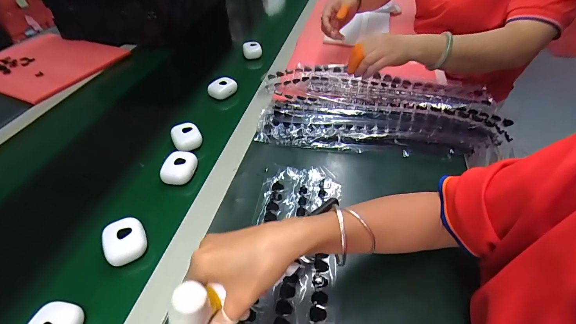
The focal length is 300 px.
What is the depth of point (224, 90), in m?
0.609
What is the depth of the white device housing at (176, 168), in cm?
46.2
